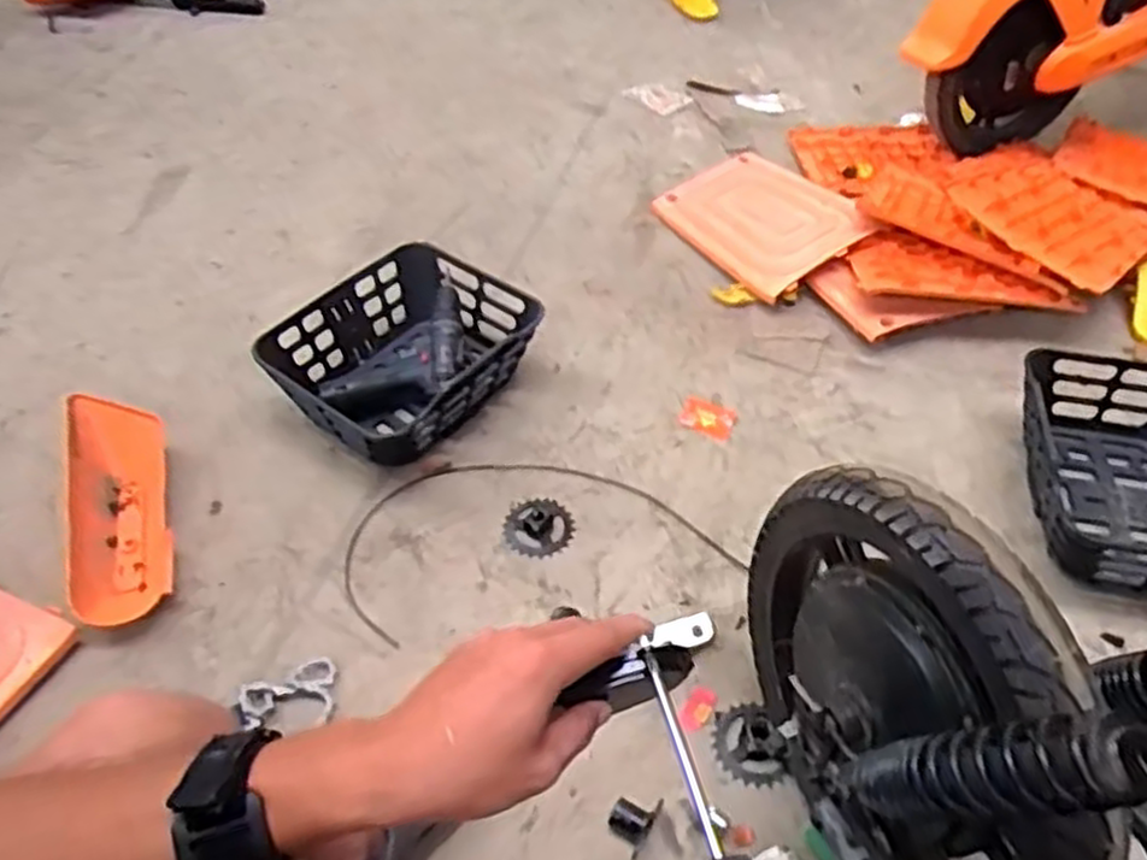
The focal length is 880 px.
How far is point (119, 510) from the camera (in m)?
1.026
